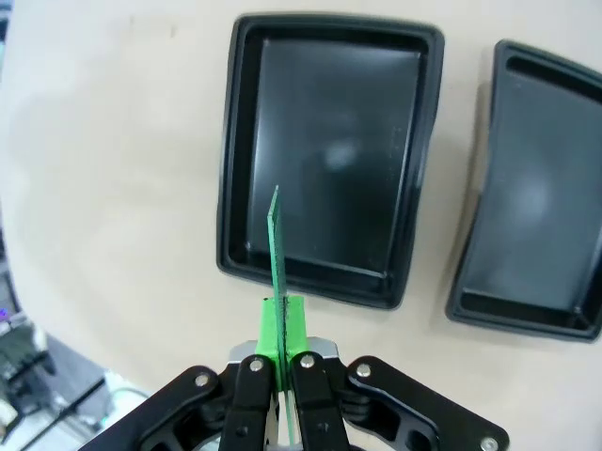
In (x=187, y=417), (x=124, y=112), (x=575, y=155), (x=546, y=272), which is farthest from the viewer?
(x=124, y=112)

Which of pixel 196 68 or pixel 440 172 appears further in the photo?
pixel 196 68

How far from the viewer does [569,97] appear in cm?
17.6

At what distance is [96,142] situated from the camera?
0.298 meters

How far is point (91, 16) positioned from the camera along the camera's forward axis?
0.864 ft

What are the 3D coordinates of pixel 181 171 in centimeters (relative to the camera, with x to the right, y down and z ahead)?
(-10.4, -5.3, 27.8)

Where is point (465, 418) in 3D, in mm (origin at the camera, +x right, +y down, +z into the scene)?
(44, 50, 75)

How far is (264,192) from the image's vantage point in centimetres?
25.9

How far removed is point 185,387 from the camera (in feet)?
0.296

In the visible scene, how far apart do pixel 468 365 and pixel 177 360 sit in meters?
0.294

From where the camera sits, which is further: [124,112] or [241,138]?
[124,112]

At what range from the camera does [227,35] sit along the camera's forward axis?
0.773 feet

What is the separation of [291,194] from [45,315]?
1.485 ft

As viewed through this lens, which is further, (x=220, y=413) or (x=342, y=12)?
(x=342, y=12)

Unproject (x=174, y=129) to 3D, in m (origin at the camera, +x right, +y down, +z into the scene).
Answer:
(-0.110, -0.089, 0.269)

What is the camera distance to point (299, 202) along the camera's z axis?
0.254m

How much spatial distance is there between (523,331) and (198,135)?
0.294m

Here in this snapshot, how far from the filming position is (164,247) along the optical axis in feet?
0.996

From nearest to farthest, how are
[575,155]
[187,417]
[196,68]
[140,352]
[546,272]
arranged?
1. [187,417]
2. [575,155]
3. [546,272]
4. [196,68]
5. [140,352]

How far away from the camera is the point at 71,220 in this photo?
1.106 ft

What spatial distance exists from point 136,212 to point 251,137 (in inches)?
5.73

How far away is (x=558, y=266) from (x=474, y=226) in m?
0.092

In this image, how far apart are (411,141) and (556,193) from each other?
0.116 metres
